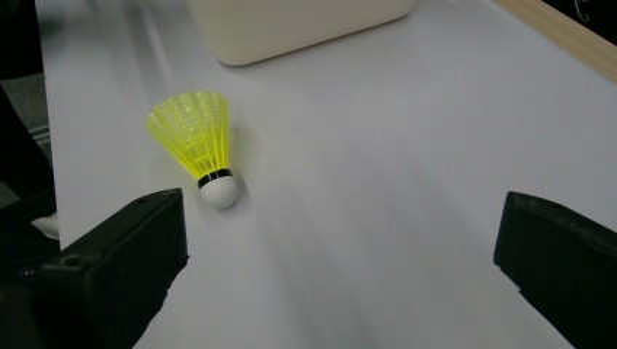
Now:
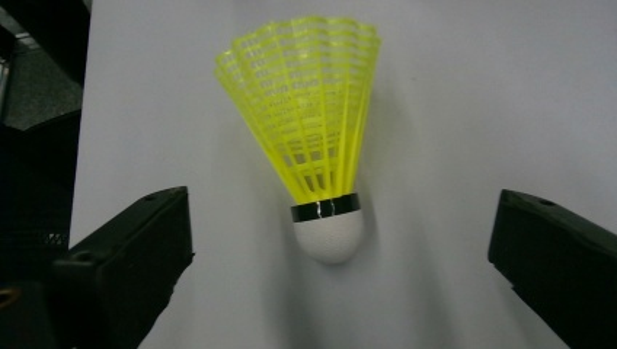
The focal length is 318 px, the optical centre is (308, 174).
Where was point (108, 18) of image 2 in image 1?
[59, 115]
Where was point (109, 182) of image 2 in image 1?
[81, 206]
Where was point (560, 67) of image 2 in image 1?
[325, 100]
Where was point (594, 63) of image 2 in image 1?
[339, 96]
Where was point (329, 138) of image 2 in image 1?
[208, 144]
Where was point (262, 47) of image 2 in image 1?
[168, 108]
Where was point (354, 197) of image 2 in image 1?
[228, 170]
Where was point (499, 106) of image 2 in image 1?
[299, 122]
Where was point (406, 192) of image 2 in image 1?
[259, 170]
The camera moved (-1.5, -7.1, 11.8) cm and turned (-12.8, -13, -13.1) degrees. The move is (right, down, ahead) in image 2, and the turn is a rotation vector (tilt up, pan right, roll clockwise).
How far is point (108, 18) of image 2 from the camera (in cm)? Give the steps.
Match in image 1: (59, 115)
Lens distortion: small
Corrected for the turn = (59, 115) rotated by (12.8, 13, 13.1) degrees = (170, 5)
Parallax in x = 170 − 108 = 62 px
Pixels from centre = 170 − 308 = -138 px
Depth = (focal length × move right − pixels from centre × move ahead) / parallax = (318 × (-1.5) − (-138) × 11.8) / 62 = (-477 − (-1628.4)) / 62 = 1151.4 / 62 = 18.6 cm
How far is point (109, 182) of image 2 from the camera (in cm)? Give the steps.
Match in image 1: (81, 206)
Lens distortion: small
Corrected for the turn = (81, 206) rotated by (12.8, 13, 13.1) degrees = (179, 96)
Parallax in y = 96 − 182 = -86 px
Pixels from centre = 96 − 174 = -78 px
Depth = (focal length × move down − pixels from centre × move ahead) / parallax = (318 × (-7.1) − (-78) × 11.8) / (-86) = (-2257.8 − (-920.4)) / (-86) = -1337.4 / (-86) = 15.6 cm
